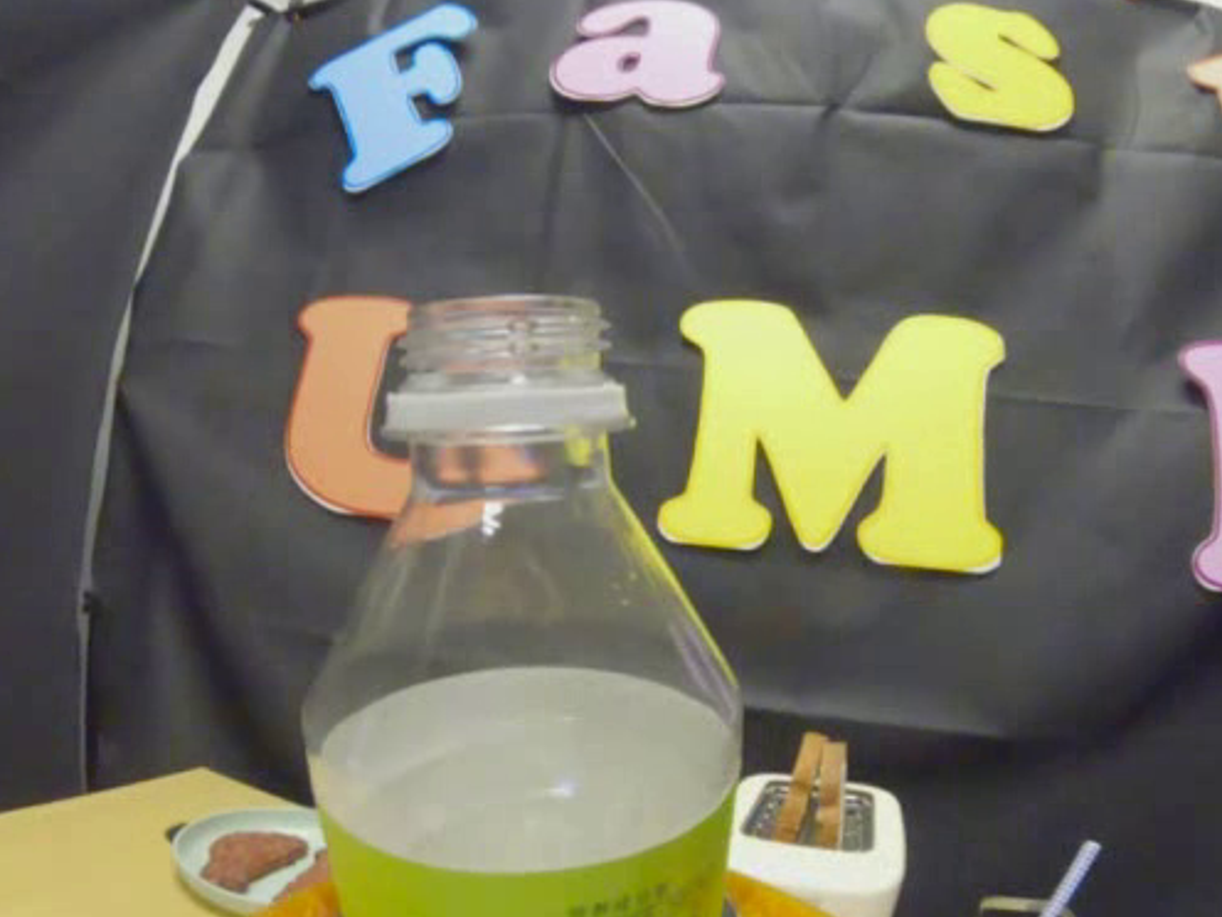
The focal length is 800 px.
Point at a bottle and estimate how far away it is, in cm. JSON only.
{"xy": [518, 703], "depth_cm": 9.6}
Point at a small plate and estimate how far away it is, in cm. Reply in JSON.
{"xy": [289, 822], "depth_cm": 67.2}
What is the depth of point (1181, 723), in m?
0.535
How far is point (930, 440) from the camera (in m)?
0.650
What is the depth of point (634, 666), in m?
0.101
